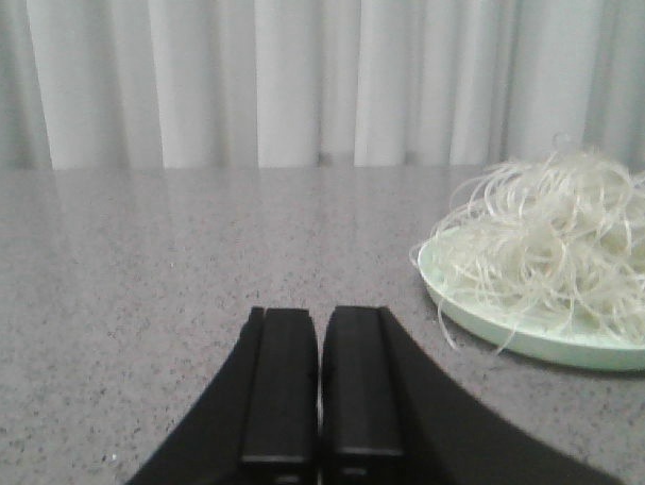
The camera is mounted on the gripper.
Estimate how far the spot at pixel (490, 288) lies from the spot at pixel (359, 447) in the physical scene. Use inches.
10.1 in
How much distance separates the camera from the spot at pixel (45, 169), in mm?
708 mm
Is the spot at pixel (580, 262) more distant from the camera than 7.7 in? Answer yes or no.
yes
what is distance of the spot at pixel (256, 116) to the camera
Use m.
0.710 m
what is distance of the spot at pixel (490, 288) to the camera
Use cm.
31.6 cm
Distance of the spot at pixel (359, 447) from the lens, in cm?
7.7 cm
